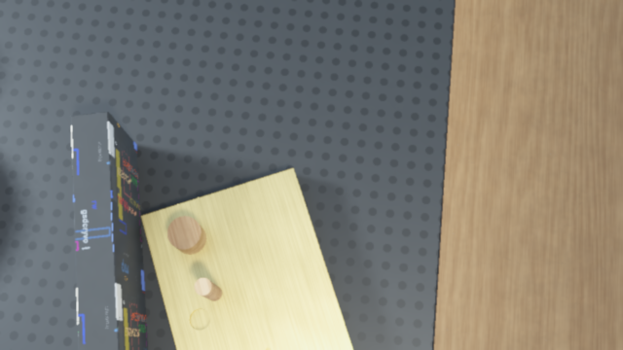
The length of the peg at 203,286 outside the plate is 0.057 m.
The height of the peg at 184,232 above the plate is 0.028 m.
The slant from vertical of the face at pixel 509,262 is 90 deg.
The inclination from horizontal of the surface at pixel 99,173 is 0 deg.
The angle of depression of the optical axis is 76 deg.
